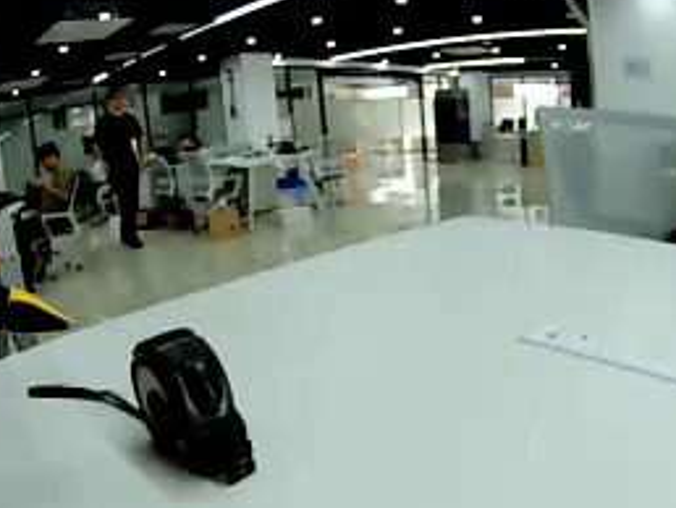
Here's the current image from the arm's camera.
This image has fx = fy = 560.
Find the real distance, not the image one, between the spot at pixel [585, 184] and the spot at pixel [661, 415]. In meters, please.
0.902 m
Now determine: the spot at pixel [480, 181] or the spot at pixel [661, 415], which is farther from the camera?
the spot at pixel [480, 181]
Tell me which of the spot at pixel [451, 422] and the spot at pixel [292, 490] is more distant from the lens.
the spot at pixel [451, 422]
